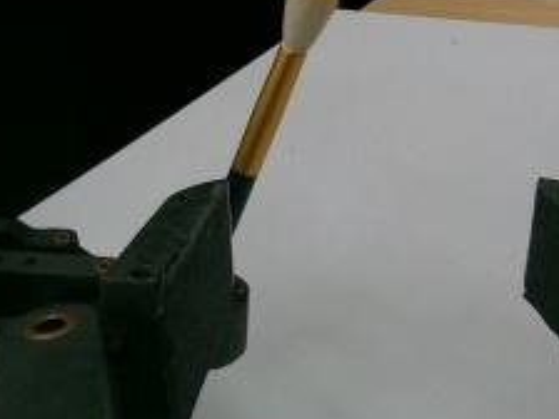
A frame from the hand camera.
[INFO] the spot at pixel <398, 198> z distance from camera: 12.7 inches
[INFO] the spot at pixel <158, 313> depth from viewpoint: 3.0 inches
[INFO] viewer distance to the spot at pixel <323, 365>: 10.1 inches
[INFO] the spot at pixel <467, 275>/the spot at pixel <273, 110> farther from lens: the spot at pixel <467, 275>
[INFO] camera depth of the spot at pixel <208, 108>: 20.5 inches
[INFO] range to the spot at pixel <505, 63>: 15.3 inches
